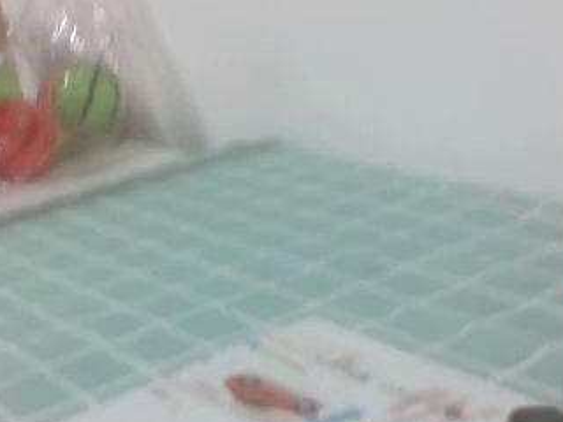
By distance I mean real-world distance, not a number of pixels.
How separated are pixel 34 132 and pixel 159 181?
12.9 centimetres

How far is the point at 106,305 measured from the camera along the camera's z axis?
647 millimetres

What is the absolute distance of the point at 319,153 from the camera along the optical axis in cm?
92.9

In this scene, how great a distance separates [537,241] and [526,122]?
10.9 centimetres

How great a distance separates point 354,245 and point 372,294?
0.284 ft

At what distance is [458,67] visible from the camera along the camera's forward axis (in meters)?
0.786

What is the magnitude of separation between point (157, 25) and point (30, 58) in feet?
0.421

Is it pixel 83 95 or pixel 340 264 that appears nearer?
pixel 340 264

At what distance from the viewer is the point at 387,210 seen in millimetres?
771

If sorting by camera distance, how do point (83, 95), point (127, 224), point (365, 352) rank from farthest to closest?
1. point (83, 95)
2. point (127, 224)
3. point (365, 352)

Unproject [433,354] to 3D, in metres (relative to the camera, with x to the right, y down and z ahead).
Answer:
(0.077, 0.073, 0.544)

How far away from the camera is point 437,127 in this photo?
816 millimetres

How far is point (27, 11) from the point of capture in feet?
3.503

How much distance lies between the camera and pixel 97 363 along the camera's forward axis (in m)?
0.566

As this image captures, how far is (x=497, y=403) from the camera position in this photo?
465 mm

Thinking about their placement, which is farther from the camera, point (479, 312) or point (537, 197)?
point (537, 197)

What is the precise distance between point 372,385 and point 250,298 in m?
0.163

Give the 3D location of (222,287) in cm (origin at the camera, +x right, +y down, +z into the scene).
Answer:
(-3.6, 4.8, 65.8)

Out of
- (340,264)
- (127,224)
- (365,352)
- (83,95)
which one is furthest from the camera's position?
(83,95)

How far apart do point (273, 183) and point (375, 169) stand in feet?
0.274

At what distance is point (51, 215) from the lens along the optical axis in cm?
84.5

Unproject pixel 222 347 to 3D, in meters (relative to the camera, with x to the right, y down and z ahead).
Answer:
(-0.032, 0.074, 0.572)

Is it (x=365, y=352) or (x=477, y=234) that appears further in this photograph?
(x=477, y=234)
